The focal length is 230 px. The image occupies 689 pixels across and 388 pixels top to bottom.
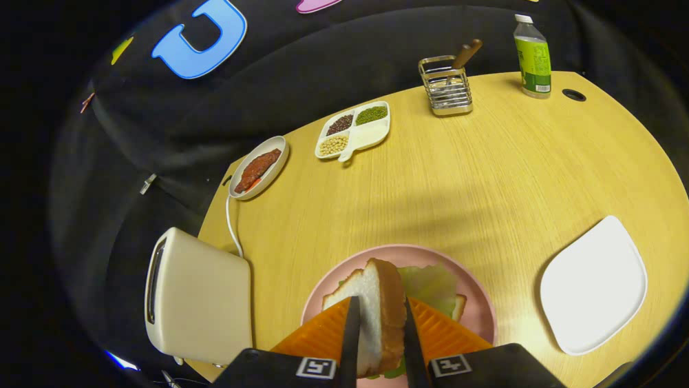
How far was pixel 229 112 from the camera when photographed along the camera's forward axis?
62.9cm

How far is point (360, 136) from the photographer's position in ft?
1.38

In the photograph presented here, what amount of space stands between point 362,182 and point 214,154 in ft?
2.37

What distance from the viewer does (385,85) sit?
21.48 inches

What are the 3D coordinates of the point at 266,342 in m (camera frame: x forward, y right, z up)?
(0.244, -0.125, -0.236)

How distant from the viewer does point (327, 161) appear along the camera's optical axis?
447 millimetres

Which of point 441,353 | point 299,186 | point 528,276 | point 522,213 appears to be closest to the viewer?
point 441,353

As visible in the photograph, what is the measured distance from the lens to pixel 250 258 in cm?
37.7

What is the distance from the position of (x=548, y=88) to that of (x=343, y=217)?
0.47 m

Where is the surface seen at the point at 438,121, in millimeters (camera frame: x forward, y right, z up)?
(368, 164, 156)

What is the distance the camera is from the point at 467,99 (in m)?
0.32

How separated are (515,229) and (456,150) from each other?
0.543ft

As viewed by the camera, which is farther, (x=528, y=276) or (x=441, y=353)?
(x=528, y=276)

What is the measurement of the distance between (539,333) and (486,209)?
17.7 cm

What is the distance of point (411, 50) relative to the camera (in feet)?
1.47

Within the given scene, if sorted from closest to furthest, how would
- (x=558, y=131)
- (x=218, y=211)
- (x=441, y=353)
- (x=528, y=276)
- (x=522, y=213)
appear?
(x=441, y=353) → (x=528, y=276) → (x=522, y=213) → (x=558, y=131) → (x=218, y=211)

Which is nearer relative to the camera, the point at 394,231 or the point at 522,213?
the point at 522,213

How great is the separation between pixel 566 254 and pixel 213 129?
0.95 m

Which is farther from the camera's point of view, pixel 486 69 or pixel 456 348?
pixel 486 69

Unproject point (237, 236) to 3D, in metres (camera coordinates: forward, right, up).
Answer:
(0.449, -0.239, -0.098)

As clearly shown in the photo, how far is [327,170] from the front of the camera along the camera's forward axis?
42.5 cm

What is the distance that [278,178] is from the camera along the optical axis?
0.51 m

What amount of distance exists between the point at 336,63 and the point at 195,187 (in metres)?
0.85
